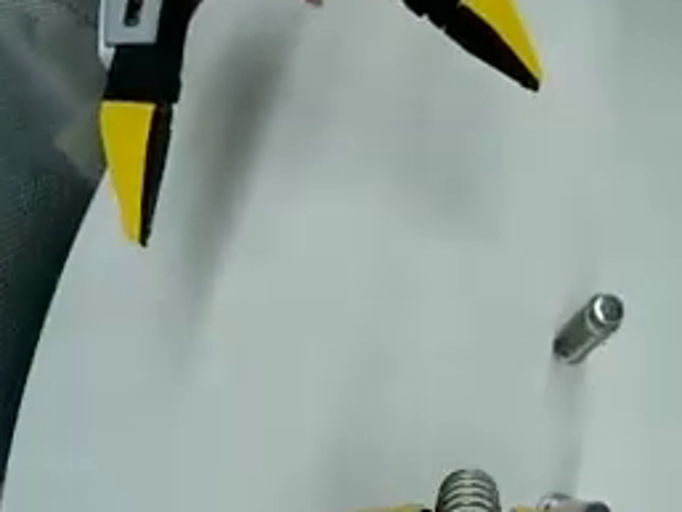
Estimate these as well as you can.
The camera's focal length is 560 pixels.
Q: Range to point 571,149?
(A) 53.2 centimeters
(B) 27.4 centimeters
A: B
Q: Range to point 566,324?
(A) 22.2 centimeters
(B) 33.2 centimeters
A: A
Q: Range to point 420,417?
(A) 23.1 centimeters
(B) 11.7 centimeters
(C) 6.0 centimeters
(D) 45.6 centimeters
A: A
